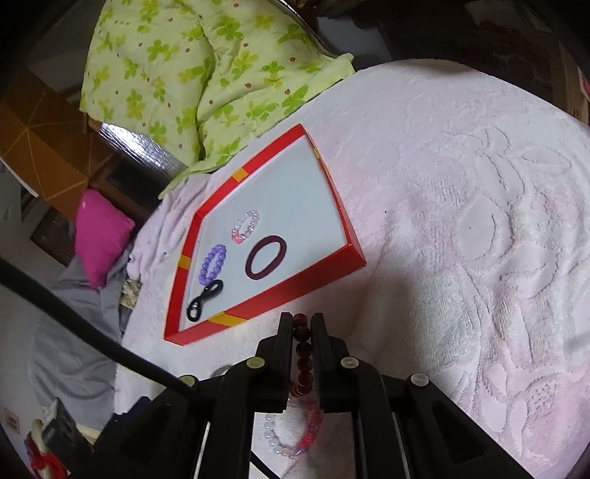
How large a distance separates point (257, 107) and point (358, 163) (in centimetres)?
55.8

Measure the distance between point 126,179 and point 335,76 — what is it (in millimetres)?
1024

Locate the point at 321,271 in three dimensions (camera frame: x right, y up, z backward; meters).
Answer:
(0.016, -0.008, -0.163)

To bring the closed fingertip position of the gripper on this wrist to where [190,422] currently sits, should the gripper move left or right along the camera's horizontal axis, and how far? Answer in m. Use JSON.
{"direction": "left", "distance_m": 0.036}

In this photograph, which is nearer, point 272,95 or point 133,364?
point 133,364

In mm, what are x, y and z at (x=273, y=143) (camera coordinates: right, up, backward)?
(-41, 189, -331)

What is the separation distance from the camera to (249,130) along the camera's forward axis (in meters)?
0.580

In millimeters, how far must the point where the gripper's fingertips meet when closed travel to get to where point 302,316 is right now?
4

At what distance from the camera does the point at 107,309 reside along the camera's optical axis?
62.0 centimetres

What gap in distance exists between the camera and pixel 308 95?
1.499 feet

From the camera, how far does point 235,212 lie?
1.102ft

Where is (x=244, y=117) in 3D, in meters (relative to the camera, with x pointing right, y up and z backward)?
(-0.177, 0.461, -0.614)

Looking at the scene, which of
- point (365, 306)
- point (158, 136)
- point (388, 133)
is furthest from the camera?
point (158, 136)

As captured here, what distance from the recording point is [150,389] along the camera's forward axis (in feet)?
0.956

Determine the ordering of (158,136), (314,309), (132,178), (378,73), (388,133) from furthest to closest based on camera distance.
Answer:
(132,178)
(158,136)
(378,73)
(388,133)
(314,309)

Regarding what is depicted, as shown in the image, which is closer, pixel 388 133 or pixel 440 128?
pixel 440 128

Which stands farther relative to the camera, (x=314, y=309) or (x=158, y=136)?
(x=158, y=136)

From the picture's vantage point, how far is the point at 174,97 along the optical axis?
1.917ft

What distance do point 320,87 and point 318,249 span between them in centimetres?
48.9

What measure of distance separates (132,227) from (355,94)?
0.886 meters

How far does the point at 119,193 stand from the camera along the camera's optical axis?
2.532ft

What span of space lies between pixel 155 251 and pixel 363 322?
678 millimetres

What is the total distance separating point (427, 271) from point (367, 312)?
0.163ft

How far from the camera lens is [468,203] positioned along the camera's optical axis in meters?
0.131

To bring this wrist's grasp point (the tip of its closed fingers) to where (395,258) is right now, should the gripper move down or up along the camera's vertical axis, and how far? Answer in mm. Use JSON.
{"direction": "up", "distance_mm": 37}

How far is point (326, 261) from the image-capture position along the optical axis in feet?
0.510

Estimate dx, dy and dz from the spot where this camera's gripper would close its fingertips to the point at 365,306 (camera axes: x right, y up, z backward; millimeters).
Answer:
(45, 5, -20)
